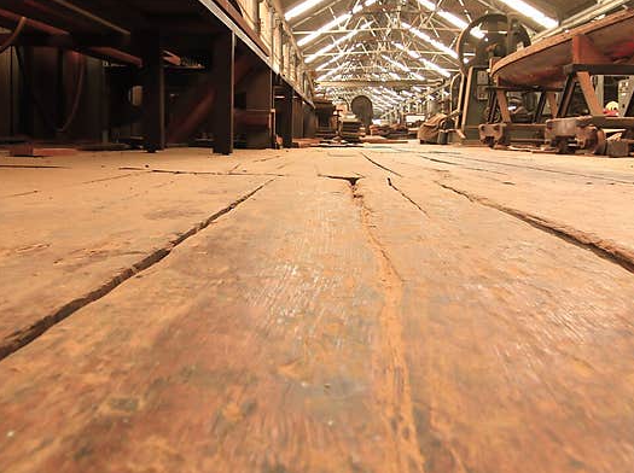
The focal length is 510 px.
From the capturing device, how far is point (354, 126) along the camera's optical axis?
11.5m

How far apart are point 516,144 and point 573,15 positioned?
23.5 ft

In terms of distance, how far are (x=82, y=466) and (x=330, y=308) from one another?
0.27 m

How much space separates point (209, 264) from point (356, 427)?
38 centimetres

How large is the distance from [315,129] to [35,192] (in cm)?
1071

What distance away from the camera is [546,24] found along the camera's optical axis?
46.4ft

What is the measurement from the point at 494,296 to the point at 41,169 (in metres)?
1.98

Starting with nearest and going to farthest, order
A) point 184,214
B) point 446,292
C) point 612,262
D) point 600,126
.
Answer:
1. point 446,292
2. point 612,262
3. point 184,214
4. point 600,126

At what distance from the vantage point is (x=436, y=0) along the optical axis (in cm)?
1687

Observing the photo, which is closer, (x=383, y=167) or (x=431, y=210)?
(x=431, y=210)

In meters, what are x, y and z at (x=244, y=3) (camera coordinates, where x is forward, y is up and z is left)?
(10.50, 5.07, 1.56)

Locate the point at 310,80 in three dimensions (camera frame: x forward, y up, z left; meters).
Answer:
(20.94, 6.69, 0.24)

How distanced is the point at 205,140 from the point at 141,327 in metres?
5.91

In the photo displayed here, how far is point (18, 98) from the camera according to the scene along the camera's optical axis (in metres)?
4.80

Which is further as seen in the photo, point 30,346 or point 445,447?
point 30,346

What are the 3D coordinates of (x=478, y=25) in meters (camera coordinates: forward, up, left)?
(10.01, 4.40, -3.38)

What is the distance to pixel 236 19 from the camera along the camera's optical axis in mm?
3468

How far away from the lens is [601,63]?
5.13 meters

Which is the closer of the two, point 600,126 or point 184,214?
point 184,214

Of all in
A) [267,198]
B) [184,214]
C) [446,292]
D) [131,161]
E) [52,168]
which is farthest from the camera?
[131,161]

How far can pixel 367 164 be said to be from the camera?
9.95ft

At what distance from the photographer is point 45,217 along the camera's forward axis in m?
0.94

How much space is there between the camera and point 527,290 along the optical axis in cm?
55
